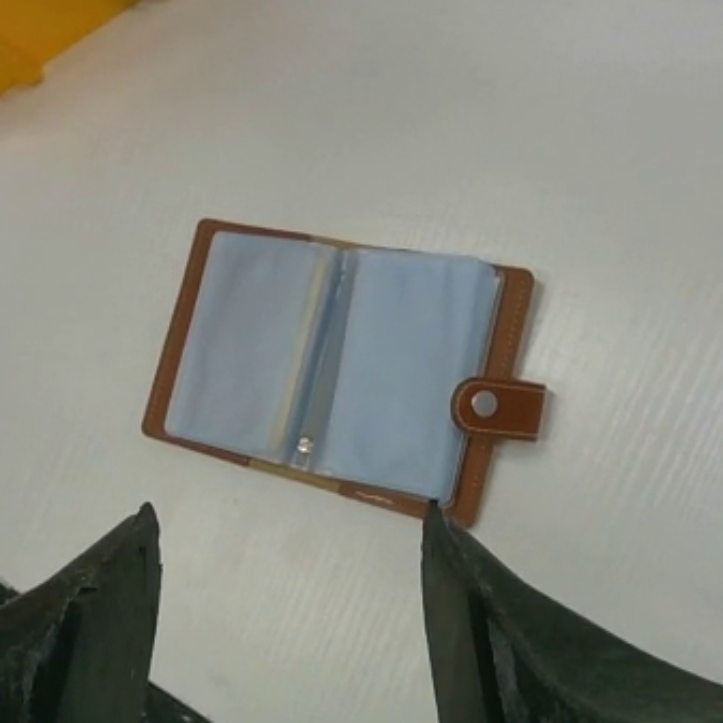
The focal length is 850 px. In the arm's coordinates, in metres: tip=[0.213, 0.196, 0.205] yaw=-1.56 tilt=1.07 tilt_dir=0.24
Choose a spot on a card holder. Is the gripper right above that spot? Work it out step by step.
Card holder: pixel (320, 361)
Going straight down, the gripper lands at: (503, 545)
Error right in the image ≈ -0.069 m
Error up in the image ≈ 0.076 m
Image right, in the arm's axes = (cos(yaw), sin(yaw)) = (cos(-1.56), sin(-1.56)) = (0.011, -1.000)
Image up, in the arm's axes = (-sin(yaw), cos(yaw)) = (1.000, 0.011)
Move = error right × image right + error up × image up = -0.069 × (0.011, -1.000) + 0.076 × (1.000, 0.011) = (0.075, 0.070) m
Target = tip + move = (0.213, 0.196) + (0.075, 0.070) = (0.288, 0.266) m
Length of the move = √(0.075² + 0.070²) = 0.103 m
Lined up (within 0.02 m)? 0.103 ≥ 0.02, so no
